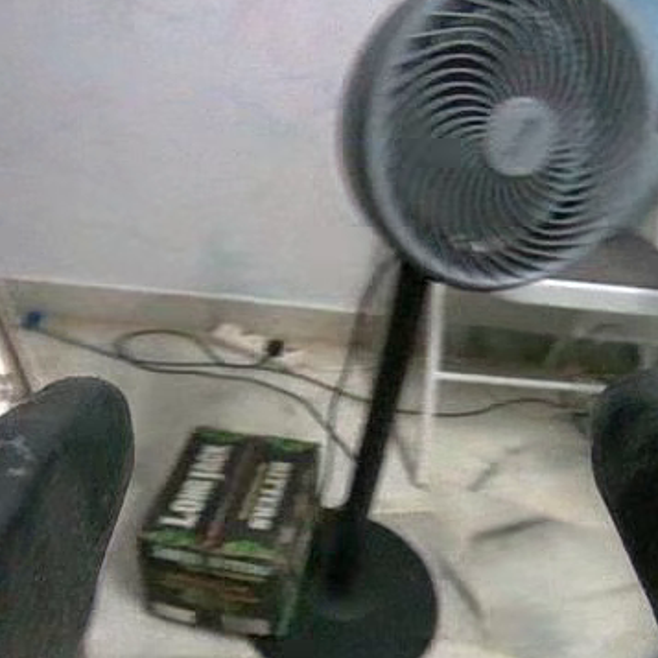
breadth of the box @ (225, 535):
19.9 cm.
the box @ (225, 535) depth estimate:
89.4 cm.
